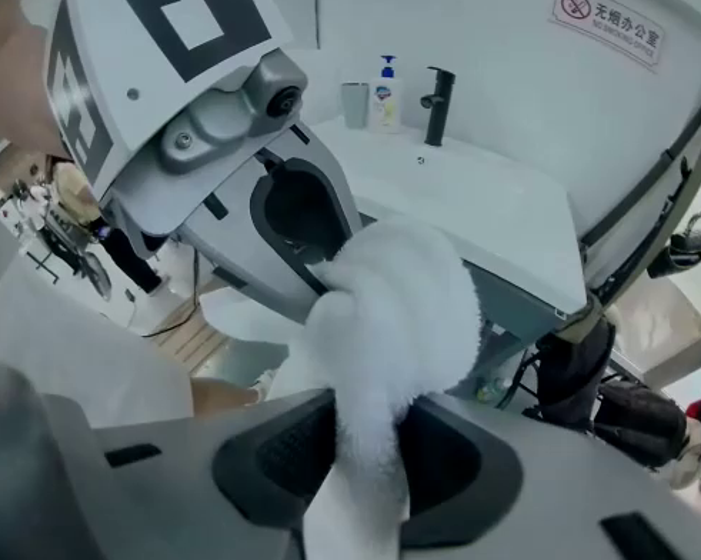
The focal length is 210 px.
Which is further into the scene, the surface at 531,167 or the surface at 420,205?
The surface at 531,167.

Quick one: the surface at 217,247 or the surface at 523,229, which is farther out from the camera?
The surface at 523,229.

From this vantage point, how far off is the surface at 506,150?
Approximately 42.1 centimetres.

